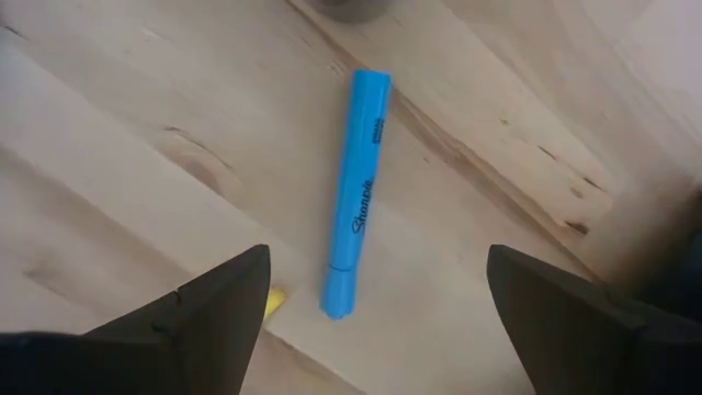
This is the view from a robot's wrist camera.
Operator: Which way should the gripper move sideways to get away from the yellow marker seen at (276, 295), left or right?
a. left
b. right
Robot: b
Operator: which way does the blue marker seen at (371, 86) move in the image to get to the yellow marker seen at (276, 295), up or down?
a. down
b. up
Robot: a
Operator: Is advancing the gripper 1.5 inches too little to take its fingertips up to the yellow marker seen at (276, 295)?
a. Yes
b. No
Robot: a
